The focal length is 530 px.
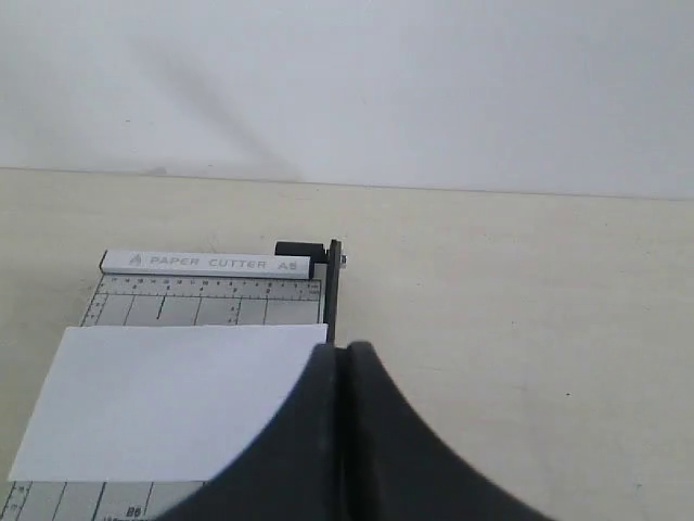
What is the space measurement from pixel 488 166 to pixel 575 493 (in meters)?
0.298

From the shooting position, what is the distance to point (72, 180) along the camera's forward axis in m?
0.567

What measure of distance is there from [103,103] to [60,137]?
0.073 meters

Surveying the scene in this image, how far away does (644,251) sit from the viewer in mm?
502

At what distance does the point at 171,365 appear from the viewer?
14.70 inches

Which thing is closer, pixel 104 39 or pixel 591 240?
pixel 104 39

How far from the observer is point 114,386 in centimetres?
36.2

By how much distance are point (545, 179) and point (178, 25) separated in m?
0.372

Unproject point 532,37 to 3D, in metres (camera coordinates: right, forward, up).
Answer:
(0.150, 0.430, 0.159)

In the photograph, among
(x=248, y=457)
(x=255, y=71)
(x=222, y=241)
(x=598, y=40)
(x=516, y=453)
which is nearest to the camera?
(x=248, y=457)

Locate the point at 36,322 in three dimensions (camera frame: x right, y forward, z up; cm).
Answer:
(-25.3, 44.3, -7.1)

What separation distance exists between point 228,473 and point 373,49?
423mm

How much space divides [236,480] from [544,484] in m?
0.350

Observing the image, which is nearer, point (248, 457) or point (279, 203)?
point (248, 457)

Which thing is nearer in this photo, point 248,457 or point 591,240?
point 248,457

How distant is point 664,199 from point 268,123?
0.407 m

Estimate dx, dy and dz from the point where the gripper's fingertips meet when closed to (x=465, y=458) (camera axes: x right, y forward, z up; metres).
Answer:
(0.083, 0.247, -0.120)

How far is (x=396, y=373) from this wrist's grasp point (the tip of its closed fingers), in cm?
30.3

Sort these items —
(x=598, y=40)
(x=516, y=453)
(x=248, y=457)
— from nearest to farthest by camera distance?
(x=248, y=457), (x=516, y=453), (x=598, y=40)

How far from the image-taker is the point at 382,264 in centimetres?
48.9

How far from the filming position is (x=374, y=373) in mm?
99

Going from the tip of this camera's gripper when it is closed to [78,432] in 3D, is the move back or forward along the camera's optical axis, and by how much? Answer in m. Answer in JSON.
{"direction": "forward", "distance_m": 0.221}

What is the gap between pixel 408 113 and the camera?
0.493m

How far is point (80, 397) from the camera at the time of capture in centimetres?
35.8

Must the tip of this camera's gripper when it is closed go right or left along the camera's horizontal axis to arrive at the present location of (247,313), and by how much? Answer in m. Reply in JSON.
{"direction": "left", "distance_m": 0.073}

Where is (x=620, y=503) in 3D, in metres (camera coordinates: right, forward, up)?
(0.178, 0.349, -0.172)

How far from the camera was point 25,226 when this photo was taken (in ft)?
1.706
